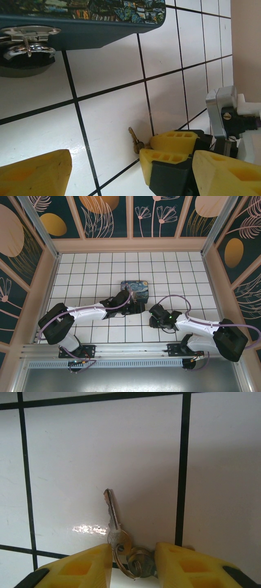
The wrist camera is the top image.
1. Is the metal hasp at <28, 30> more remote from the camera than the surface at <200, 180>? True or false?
false
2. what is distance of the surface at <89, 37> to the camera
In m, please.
About 0.107 metres from the camera.
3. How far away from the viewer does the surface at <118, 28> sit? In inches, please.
Looks like 3.6 inches.
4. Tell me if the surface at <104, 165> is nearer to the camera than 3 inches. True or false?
false
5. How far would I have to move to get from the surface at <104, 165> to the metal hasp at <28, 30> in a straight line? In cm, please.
Around 15.2 centimetres, point to point.
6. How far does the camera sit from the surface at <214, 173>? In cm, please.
Estimated at 7.2 centimetres.
